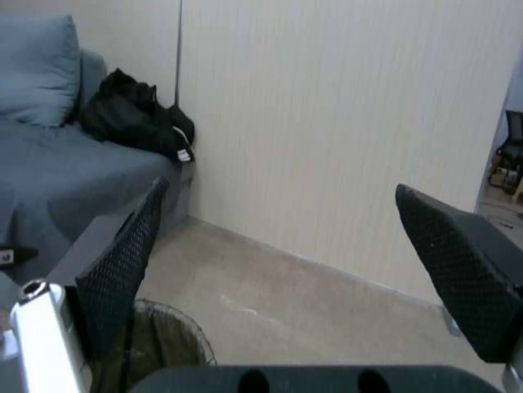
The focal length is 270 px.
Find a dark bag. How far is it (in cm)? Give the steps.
Location: (124, 113)
Edges: (93, 97), (190, 143)
Apparent size = √((190 - 93)² + (143 - 97)²) = 107 px
Real size ≈ 47.0 cm
Distance = focal length · real size / apparent size = 270 · 47.0 / 107 = 118.6 cm
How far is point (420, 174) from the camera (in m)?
1.038
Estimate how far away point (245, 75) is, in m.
1.170
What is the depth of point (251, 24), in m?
1.123
